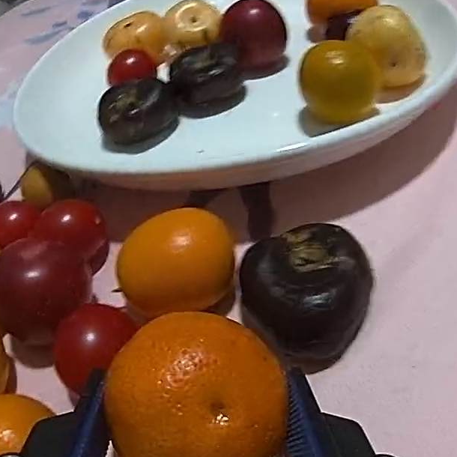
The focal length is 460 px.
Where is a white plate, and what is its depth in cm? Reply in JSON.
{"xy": [219, 139], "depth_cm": 21.0}
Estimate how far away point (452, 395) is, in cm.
11.7
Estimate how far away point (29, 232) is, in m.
0.186
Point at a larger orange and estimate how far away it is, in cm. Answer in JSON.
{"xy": [194, 389], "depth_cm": 10.1}
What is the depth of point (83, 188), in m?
0.217
